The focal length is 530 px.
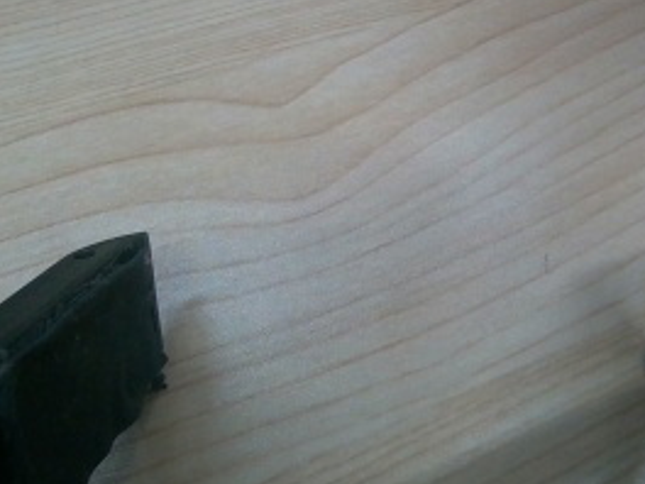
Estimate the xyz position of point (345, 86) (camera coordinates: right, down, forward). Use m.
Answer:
(0.007, -0.044, 0.150)

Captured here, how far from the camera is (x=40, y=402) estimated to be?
6.8 cm

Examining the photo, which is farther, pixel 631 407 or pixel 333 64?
pixel 333 64

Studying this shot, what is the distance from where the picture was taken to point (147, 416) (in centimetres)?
12.0

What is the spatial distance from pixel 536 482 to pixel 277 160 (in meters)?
0.101

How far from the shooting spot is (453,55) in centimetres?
15.4

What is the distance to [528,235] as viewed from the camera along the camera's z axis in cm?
13.6

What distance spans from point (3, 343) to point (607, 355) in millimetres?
125

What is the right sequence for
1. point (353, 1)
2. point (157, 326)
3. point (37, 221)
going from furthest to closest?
point (353, 1)
point (37, 221)
point (157, 326)

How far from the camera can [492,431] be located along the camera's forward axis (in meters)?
0.121

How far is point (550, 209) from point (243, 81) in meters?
0.092

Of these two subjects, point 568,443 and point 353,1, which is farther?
point 353,1

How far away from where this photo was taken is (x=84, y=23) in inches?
6.24

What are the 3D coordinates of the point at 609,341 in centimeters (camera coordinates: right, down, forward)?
(7.2, 2.5, 12.7)

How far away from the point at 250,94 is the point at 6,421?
107 mm

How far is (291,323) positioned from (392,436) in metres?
0.035

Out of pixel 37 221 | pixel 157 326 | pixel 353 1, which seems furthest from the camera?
pixel 353 1

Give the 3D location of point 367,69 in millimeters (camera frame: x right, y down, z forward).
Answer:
(13, -50, 152)

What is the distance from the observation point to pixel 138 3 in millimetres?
161

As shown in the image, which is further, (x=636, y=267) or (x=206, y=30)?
(x=206, y=30)

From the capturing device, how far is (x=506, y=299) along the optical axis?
13.1 centimetres

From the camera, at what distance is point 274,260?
0.440ft
